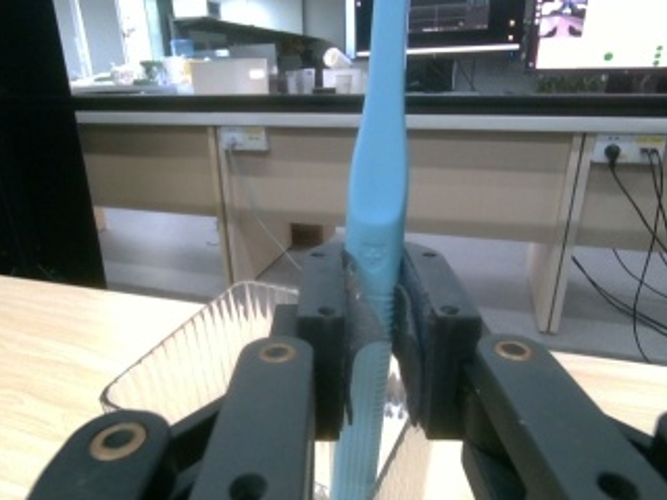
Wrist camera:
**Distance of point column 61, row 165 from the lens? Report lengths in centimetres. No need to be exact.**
110

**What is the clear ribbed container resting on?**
The clear ribbed container is resting on a light wood-look tabletop.

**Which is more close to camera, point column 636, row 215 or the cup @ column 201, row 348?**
cup @ column 201, row 348

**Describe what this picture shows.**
A black robotic gripper holds a blue, toothbrush-like handle upright above a clear ribbed container on a light wooden table, with a long desk, monitors and cables in the room behind.

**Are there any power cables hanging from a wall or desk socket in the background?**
Yes, dark cables hang from a socket on the right side.

